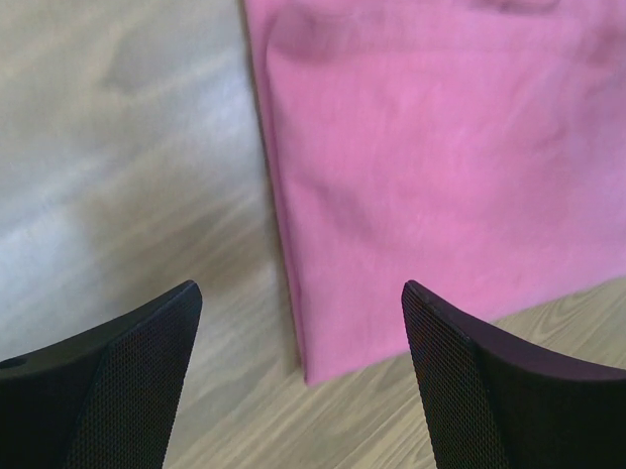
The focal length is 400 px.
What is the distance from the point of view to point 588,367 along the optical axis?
0.07 meters

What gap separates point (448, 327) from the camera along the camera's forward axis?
0.10m

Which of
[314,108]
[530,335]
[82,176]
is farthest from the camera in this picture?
[530,335]

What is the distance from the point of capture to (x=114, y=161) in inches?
6.63

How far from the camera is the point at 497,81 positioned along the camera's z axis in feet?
0.79

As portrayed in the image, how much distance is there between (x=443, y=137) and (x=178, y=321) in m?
0.17

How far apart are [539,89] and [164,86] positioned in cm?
22.8

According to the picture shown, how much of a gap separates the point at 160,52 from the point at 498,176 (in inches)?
7.76

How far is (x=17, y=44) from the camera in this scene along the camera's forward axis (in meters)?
0.15

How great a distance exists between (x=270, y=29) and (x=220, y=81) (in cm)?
3.3

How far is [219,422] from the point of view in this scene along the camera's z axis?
0.20m

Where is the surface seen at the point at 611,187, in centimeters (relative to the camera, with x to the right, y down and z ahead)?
(21.2, -3.4, 27.6)

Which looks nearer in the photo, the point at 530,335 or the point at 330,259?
the point at 330,259

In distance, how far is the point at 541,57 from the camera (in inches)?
9.79

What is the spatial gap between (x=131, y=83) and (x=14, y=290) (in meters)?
0.10

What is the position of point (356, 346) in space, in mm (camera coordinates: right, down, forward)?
(24, 62, 217)

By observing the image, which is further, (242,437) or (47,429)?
(242,437)

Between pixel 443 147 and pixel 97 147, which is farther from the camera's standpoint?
pixel 443 147

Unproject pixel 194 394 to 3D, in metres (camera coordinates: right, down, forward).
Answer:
(-0.059, 0.080, 0.196)

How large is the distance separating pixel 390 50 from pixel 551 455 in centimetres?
19.9

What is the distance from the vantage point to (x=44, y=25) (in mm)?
153

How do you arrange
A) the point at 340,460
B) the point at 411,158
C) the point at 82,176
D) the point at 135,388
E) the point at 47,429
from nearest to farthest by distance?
the point at 47,429 → the point at 135,388 → the point at 82,176 → the point at 411,158 → the point at 340,460

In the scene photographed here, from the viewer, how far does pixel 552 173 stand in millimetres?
258
